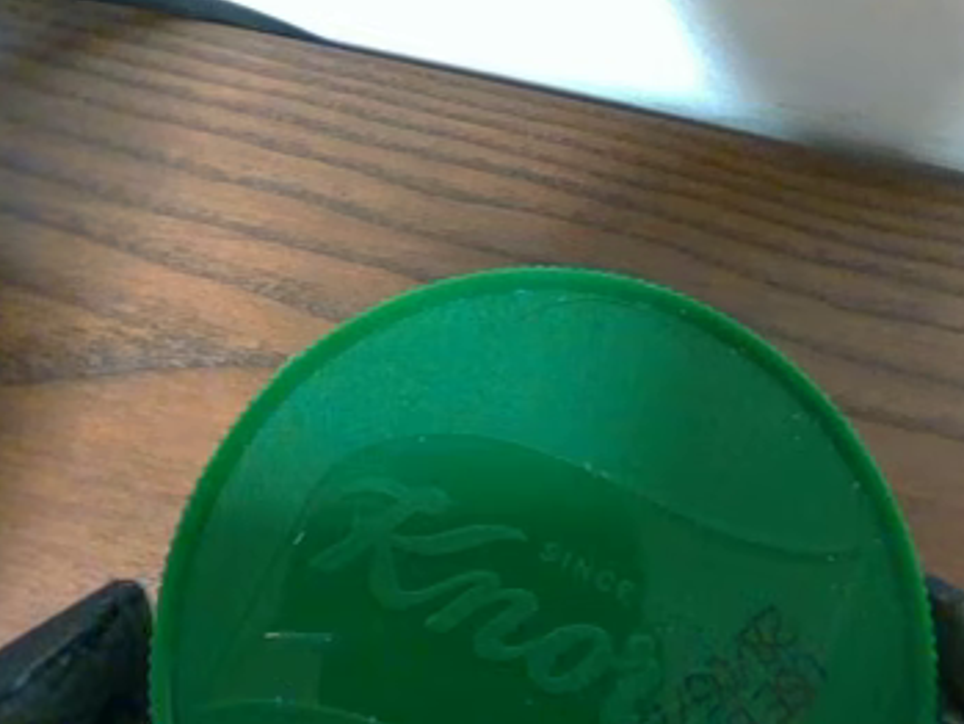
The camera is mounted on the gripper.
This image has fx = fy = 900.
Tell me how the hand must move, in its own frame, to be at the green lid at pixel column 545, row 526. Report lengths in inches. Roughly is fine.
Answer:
right by 0 inches, then up by 1 inch, then back by 0 inches
